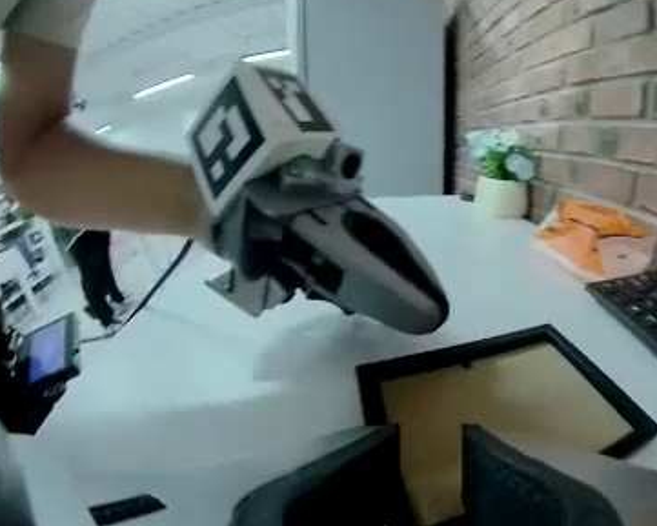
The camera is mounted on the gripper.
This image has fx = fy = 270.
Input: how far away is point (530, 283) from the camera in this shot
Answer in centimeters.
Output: Around 24.3 cm.
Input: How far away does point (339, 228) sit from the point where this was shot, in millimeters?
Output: Around 168 mm.
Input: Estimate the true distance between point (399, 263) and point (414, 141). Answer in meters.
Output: Around 0.947 m.
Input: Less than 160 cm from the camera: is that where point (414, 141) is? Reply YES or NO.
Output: YES.
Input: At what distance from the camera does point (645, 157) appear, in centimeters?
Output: Around 17.8 cm.
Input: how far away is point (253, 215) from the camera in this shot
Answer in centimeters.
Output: Around 15.9 cm.
